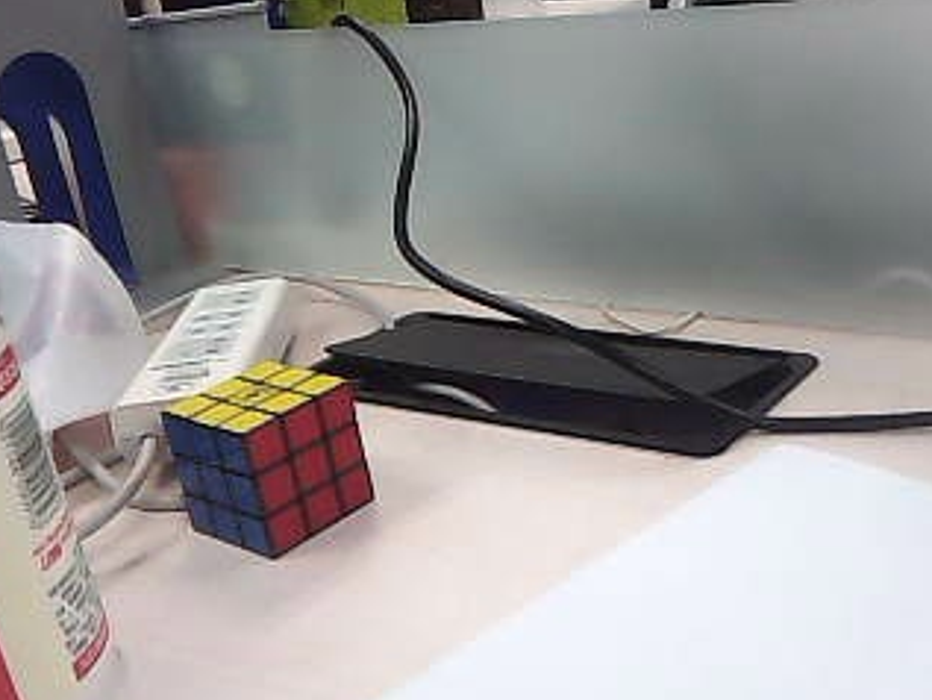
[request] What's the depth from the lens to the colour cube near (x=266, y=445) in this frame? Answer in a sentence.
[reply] Looking through the camera, the colour cube near (x=266, y=445) is about 53.6 centimeters away.
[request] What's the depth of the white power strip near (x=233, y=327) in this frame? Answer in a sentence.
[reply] Looking through the camera, the white power strip near (x=233, y=327) is about 70.5 centimeters away.
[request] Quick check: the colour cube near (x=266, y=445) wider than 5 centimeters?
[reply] yes
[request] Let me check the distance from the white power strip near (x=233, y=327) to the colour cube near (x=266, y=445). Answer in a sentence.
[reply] Going straight from the white power strip near (x=233, y=327) to the colour cube near (x=266, y=445) covers 18.4 centimeters.
